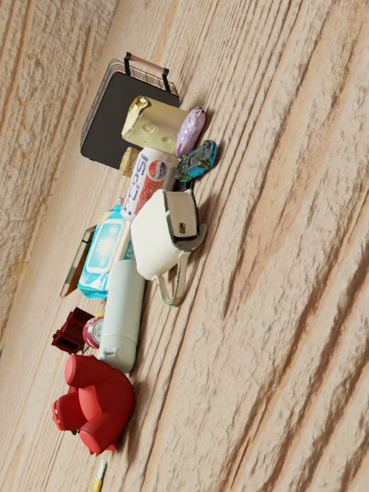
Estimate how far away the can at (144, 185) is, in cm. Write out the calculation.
Edge pixels: (153, 148), (130, 220)
Actual span ≈ 13.6 cm
Span in pixels = √((153 − 130)² + (220 − 148)²) = 76 px
Focal length ≈ 630 px
Depth = focal length × actual span ÷ span in pixels = 630 × 13.6 ÷ 76 = 112.7 cm
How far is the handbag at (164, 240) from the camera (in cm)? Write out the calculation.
Edge pixels: (193, 193), (159, 290)
Actual span ≈ 16.4 cm
Span in pixels = √((193 − 159)² + (290 − 193)²) = 103 px
Depth = focal length × actual span ÷ span in pixels = 630 × 16.4 ÷ 103 = 100.3 cm
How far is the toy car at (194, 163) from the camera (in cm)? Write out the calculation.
Edge pixels: (176, 176), (217, 147)
Actual span ≈ 8.5 cm
Span in pixels = √((217 − 176)² + (176 − 147)²) = 50 px
Depth = focal length × actual span ÷ span in pixels = 630 × 8.5 ÷ 50 = 107.1 cm
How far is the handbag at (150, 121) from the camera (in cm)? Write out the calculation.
Edge pixels: (126, 116), (178, 134)
Actual span ≈ 10.8 cm
Span in pixels = √((178 − 126)² + (134 − 116)²) = 55 px
Depth = focal length × actual span ÷ span in pixels = 630 × 10.8 ÷ 55 = 123.7 cm
